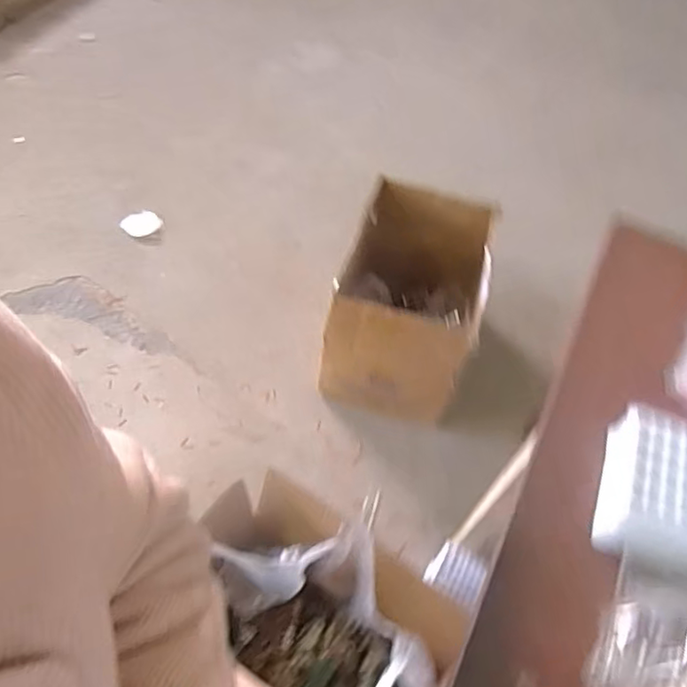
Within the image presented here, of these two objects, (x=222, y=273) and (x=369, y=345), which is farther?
(x=222, y=273)

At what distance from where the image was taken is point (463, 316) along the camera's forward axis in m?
1.12

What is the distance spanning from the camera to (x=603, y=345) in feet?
1.93

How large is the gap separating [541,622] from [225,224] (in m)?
1.39

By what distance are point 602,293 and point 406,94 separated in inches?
62.13

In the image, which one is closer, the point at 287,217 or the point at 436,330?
the point at 436,330

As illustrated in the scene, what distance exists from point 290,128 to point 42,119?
73.3 centimetres

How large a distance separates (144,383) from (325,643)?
0.67m

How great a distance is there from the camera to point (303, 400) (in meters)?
1.30

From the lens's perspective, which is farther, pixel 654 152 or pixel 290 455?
pixel 654 152

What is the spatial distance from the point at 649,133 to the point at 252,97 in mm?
1263

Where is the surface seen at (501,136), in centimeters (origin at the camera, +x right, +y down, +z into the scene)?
(46.9, -61.6, 186.1)

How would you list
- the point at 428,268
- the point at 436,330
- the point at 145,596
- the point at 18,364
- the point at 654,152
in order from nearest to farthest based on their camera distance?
the point at 18,364 → the point at 145,596 → the point at 436,330 → the point at 428,268 → the point at 654,152

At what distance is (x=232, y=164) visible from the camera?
178.0 cm

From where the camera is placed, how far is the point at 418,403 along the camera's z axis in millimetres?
1242

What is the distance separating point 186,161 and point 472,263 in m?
0.90

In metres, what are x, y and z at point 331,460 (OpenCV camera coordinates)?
(-0.026, 0.238, 1.241)

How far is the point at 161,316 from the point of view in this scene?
141.7 cm

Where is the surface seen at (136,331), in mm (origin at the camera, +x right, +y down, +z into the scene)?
(-474, -26, 1390)

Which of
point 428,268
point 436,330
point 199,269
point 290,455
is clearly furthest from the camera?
point 199,269

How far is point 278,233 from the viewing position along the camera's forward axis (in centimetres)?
163.6

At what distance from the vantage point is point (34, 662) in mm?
223

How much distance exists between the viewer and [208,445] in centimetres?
125.5
